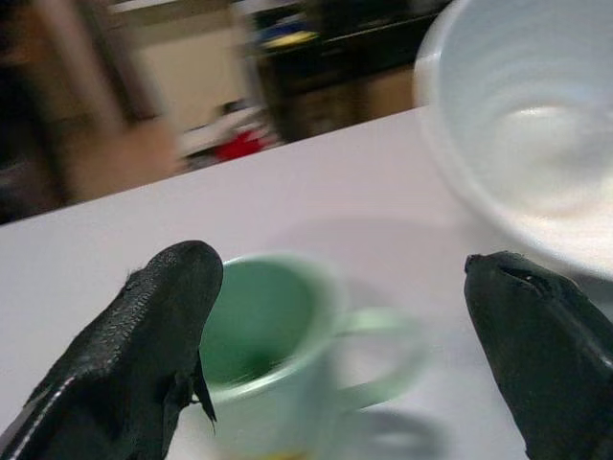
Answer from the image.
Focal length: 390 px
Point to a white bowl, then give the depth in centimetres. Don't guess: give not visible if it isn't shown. column 526, row 115, 20.7cm
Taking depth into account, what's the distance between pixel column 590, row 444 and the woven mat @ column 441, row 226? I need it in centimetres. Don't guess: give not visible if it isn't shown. not visible
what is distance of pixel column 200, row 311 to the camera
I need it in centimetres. Pixel column 200, row 311 sits about 9.1cm away.
